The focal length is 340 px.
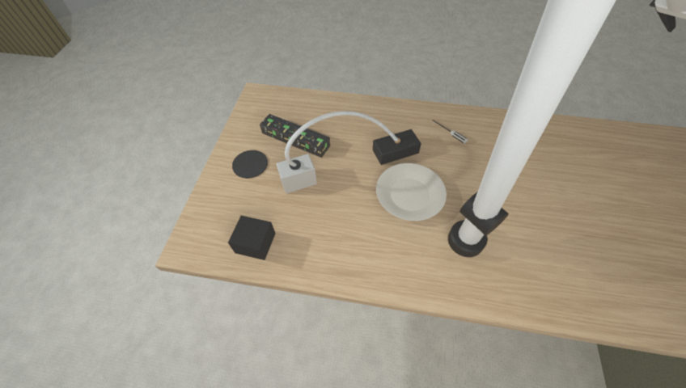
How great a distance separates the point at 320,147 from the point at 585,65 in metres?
2.158

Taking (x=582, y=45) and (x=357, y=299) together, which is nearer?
(x=582, y=45)

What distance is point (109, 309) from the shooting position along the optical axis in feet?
4.518

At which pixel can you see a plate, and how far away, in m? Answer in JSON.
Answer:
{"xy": [411, 191], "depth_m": 0.872}

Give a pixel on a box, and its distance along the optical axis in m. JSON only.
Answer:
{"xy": [251, 238], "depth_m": 0.747}

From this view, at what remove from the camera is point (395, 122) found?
1.015 meters

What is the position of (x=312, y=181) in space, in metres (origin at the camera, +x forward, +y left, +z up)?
(0.877, 0.078, 0.032)

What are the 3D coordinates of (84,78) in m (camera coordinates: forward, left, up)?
(2.187, 1.647, 0.735)

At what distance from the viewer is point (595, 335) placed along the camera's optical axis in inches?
26.83

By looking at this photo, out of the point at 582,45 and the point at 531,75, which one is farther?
the point at 531,75

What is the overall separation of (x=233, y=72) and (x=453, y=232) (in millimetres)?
1923

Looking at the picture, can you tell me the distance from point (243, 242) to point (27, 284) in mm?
1337

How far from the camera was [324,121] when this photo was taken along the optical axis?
3.351 ft

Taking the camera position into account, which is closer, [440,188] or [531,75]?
[531,75]

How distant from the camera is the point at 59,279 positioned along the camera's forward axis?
4.756 ft

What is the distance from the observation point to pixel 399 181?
0.891m

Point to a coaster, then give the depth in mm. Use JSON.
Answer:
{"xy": [249, 164], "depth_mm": 930}

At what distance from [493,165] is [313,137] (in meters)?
0.534

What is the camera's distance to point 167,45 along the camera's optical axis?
7.787ft

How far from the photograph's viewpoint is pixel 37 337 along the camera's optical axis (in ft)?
4.335
